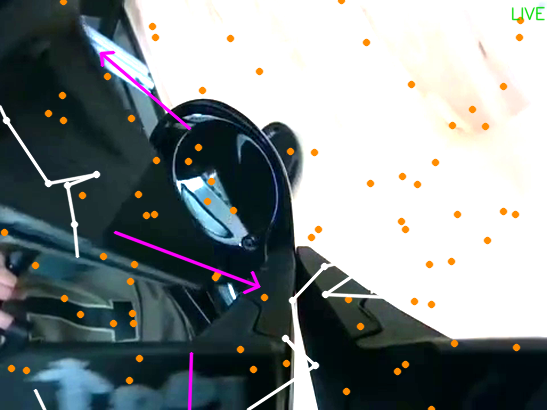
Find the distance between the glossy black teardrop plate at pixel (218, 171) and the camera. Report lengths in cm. Around 12.1 centimeters
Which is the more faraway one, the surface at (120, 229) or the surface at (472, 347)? The surface at (120, 229)
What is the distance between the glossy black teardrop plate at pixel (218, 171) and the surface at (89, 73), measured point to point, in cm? Around 4.7 centimeters
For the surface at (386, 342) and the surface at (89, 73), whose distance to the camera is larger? The surface at (89, 73)
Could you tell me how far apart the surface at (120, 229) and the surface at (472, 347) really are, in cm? Around 7.9 centimeters
